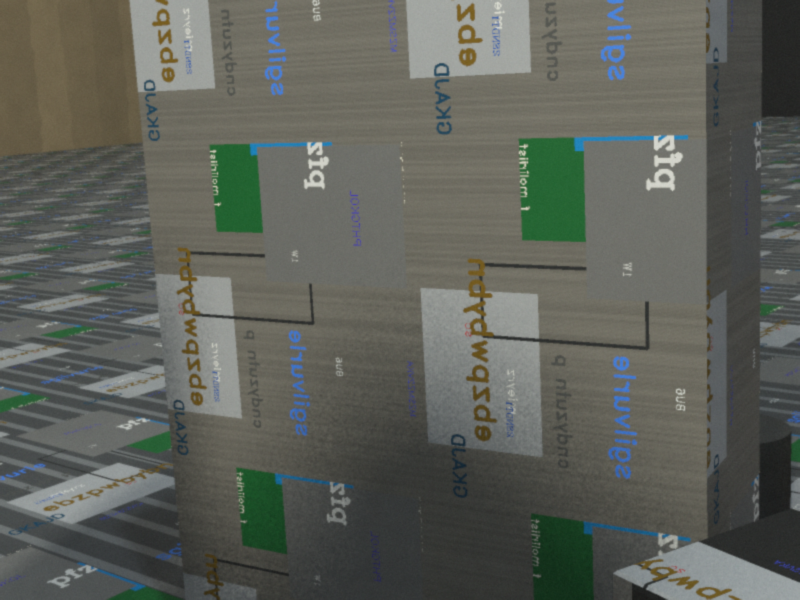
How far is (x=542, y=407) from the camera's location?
336 mm

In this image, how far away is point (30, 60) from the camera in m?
3.90

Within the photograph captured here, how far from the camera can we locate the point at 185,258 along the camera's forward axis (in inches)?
15.48

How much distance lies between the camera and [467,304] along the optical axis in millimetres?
342

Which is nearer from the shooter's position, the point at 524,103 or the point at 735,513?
the point at 524,103

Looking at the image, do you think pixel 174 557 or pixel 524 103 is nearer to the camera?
pixel 524 103

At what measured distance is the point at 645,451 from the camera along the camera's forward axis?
0.32 meters

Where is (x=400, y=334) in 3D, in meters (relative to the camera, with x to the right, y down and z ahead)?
(0.000, 0.010, 0.356)

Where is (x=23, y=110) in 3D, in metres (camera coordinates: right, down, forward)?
(-1.251, -0.630, 3.893)

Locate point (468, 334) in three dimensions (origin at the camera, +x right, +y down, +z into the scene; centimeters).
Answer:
(2.0, 1.0, 34.4)

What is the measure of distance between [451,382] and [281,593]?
0.11 meters

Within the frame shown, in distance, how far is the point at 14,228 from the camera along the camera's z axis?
1.77m

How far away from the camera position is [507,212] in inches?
12.99

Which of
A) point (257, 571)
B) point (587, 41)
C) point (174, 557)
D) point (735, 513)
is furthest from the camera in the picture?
point (174, 557)

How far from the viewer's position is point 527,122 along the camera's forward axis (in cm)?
32.2

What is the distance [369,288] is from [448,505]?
2.78 inches

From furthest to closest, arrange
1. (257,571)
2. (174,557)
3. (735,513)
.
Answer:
(174,557) > (257,571) > (735,513)

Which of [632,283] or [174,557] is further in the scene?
[174,557]

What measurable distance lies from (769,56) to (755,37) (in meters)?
3.60

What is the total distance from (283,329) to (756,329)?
14.7 centimetres

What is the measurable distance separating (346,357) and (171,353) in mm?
72

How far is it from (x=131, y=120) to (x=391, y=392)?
4.05 m

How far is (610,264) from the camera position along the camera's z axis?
31.7 centimetres
